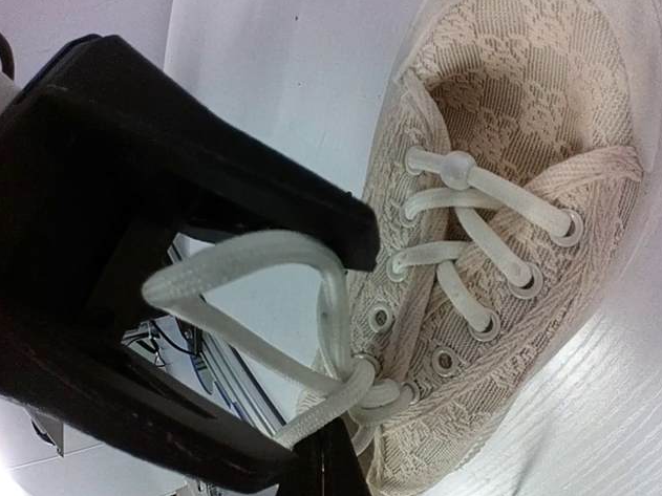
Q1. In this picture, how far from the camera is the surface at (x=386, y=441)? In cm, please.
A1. 10 cm.

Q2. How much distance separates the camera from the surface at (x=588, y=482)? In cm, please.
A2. 11 cm.

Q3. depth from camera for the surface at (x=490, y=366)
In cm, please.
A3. 8 cm.

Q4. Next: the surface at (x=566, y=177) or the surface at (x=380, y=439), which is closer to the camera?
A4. The surface at (x=566, y=177).

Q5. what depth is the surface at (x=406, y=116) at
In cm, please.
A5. 10 cm.

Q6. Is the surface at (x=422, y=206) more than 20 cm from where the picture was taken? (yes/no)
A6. No.

